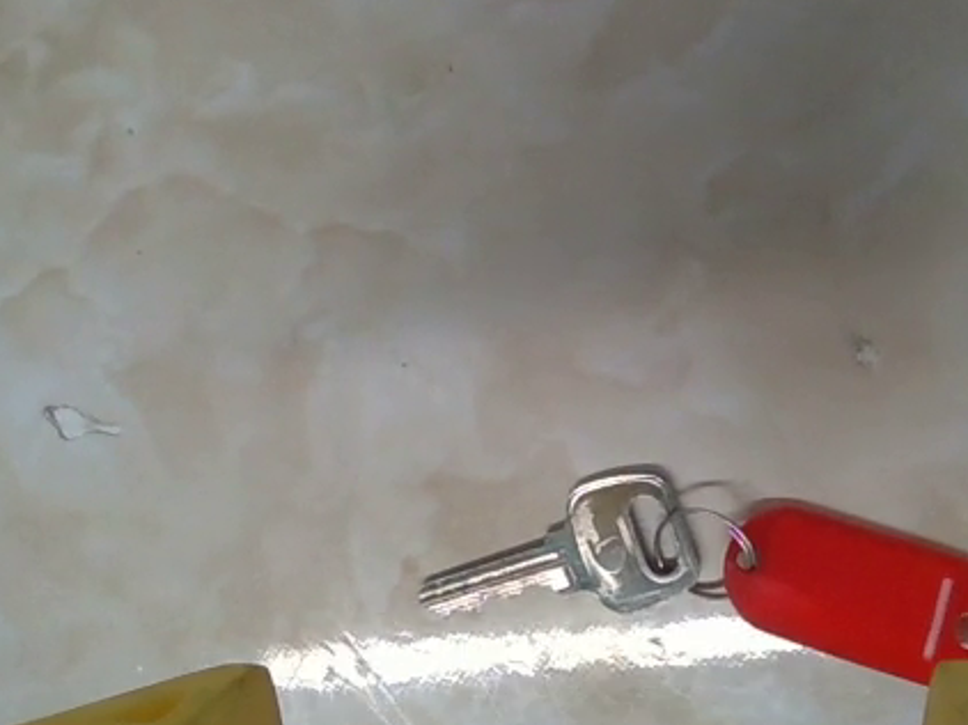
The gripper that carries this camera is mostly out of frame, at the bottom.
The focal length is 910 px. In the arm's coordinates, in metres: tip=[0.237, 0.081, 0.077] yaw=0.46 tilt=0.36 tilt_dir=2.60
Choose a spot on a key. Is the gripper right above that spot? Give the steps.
Key: at (609, 551)
Going straight down, the gripper lands at: (674, 506)
Error right in the image ≈ -0.011 m
Error up in the image ≈ -0.009 m
Image right, in the arm's axes = (cos(yaw), sin(yaw)) = (cos(0.46), sin(0.46)) = (0.896, 0.444)
Image up, in the arm's axes = (-sin(yaw), cos(yaw)) = (-0.444, 0.896)
Move = error right × image right + error up × image up = -0.011 × (0.896, 0.444) + (-0.009) × (-0.444, 0.896) = (-0.006, -0.013) m
Target = tip + move = (0.237, 0.081) + (-0.006, -0.013) = (0.231, 0.068) m
Distance to move = √((-0.006)² + (-0.013)²) = 0.014 m
Lined up (within 0.02 m)? 0.014 < 0.02, so yes
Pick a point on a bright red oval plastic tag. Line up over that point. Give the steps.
Bright red oval plastic tag: at (868, 595)
Going straight down, the gripper lands at: (674, 506)
Error right in the image ≈ 0.034 m
Error up in the image ≈ -0.012 m
Image right, in the arm's axes = (cos(yaw), sin(yaw)) = (cos(0.46), sin(0.46)) = (0.896, 0.444)
Image up, in the arm's axes = (-sin(yaw), cos(yaw)) = (-0.444, 0.896)
Move = error right × image right + error up × image up = 0.034 × (0.896, 0.444) + (-0.012) × (-0.444, 0.896) = (0.036, 0.004) m
Target = tip + move = (0.237, 0.081) + (0.036, 0.004) = (0.273, 0.085) m
Distance to move = √(0.036² + 0.004²) = 0.036 m
Already lined up (within 0.02 m)? 0.036 ≥ 0.02, so no
